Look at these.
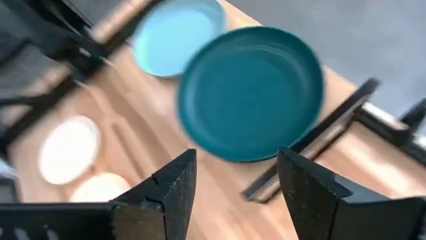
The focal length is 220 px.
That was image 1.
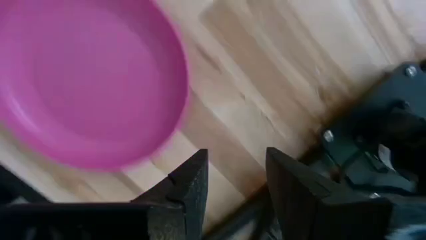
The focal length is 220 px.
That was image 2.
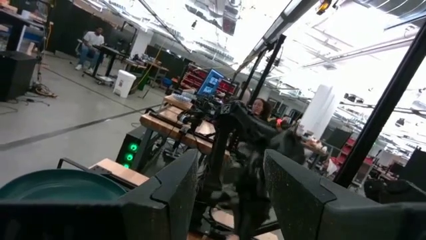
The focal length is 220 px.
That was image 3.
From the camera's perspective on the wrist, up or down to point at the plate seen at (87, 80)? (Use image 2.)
Up.
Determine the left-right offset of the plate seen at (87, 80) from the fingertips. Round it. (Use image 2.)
Left by 15 cm.
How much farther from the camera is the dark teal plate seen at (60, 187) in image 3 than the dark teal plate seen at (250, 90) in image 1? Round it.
6 cm.
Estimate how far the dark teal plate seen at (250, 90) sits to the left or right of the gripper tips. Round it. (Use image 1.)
Right by 4 cm.
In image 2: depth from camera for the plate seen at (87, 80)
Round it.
23 cm.
